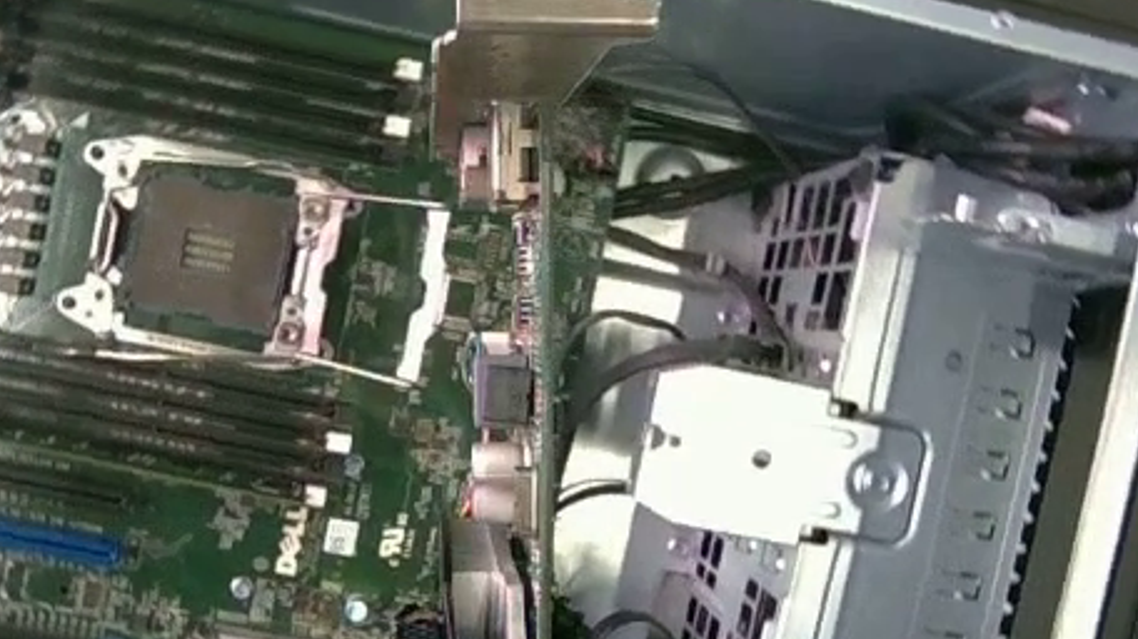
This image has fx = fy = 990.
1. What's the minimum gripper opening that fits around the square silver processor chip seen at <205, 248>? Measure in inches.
Best guess: 2.3 inches.
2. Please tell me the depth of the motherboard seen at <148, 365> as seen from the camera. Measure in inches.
14.2 inches.
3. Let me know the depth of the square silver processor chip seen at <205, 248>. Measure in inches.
14.2 inches.
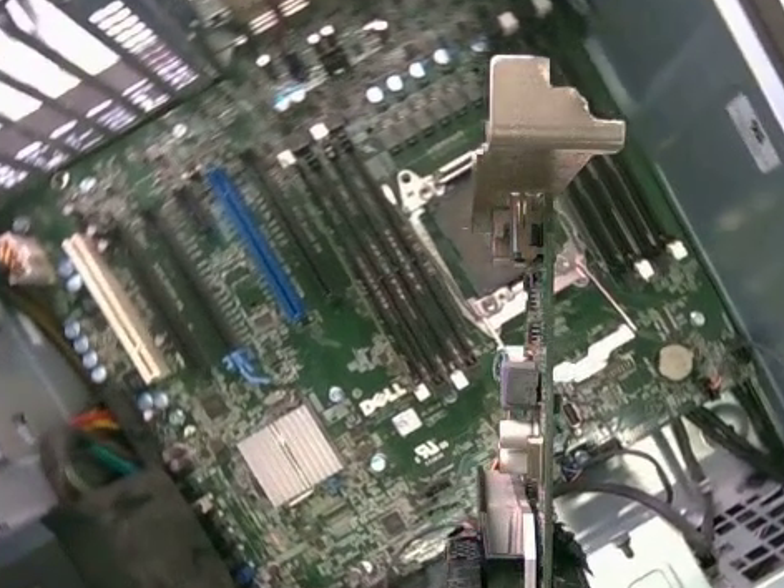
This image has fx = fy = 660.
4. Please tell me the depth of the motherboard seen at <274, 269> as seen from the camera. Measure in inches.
13.6 inches.
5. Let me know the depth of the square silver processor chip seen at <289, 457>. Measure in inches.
13.8 inches.
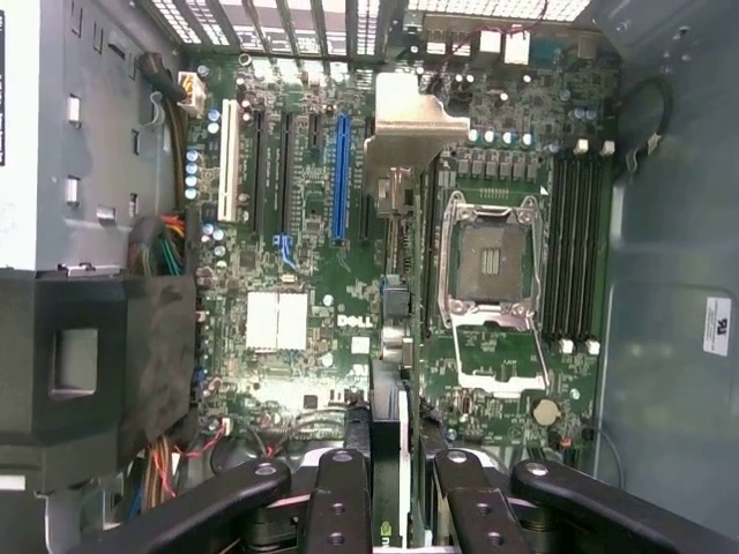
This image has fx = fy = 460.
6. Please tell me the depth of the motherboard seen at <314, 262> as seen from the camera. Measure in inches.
13.4 inches.
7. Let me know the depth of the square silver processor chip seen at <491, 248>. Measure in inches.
13.5 inches.
